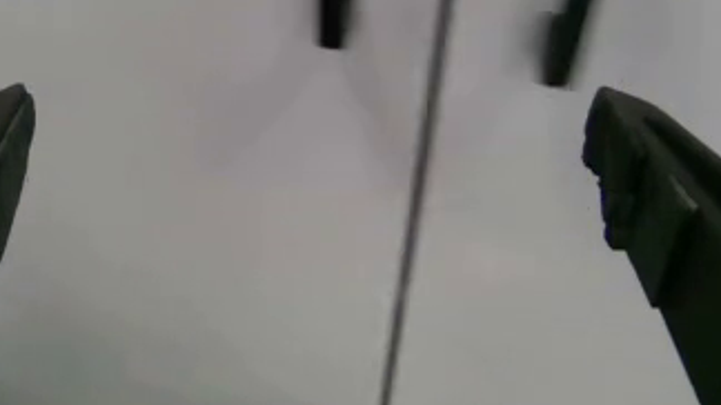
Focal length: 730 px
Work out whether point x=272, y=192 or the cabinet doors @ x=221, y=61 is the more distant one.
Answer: point x=272, y=192
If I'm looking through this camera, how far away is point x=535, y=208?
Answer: 31.8 centimeters
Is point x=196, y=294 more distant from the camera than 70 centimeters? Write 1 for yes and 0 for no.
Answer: 0
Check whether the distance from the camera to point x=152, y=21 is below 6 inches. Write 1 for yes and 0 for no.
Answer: 0
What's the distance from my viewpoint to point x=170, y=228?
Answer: 37.7 centimeters
